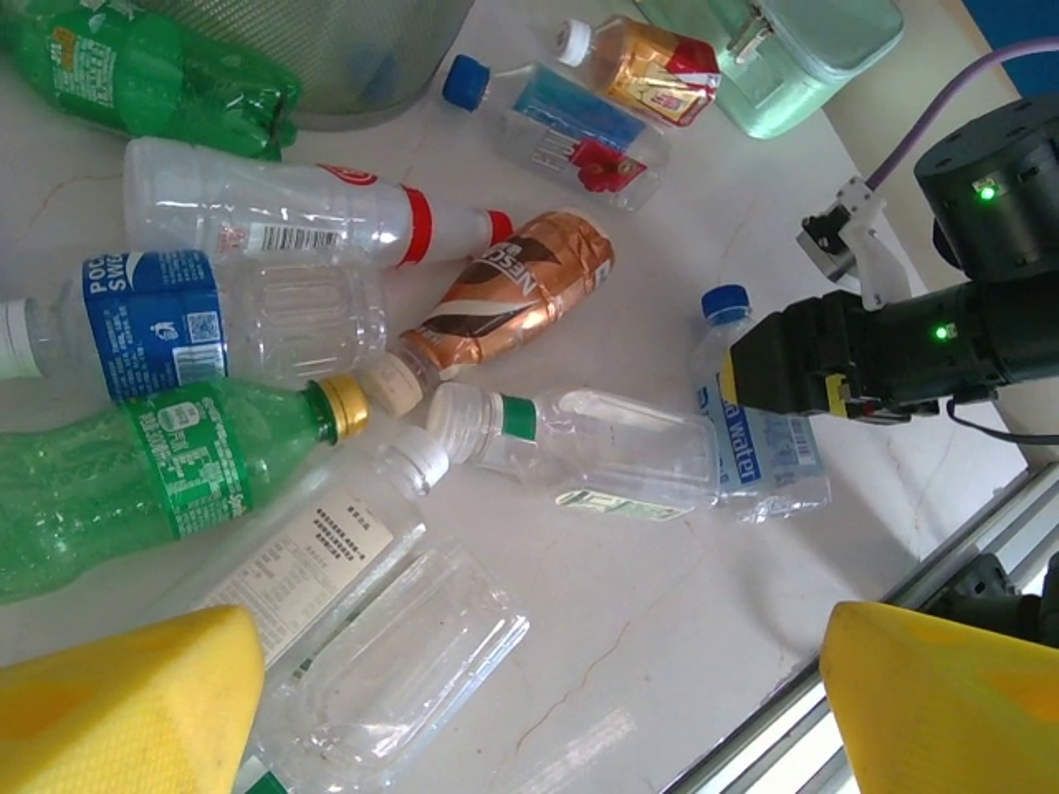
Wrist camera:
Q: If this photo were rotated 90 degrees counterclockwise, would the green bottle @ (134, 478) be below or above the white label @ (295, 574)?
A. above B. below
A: B. below
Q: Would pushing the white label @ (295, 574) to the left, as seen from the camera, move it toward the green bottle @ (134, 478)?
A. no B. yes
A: B. yes
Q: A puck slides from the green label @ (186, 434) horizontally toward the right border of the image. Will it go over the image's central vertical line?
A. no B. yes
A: B. yes
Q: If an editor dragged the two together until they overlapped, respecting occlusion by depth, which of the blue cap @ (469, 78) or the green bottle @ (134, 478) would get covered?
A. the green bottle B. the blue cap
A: B. the blue cap
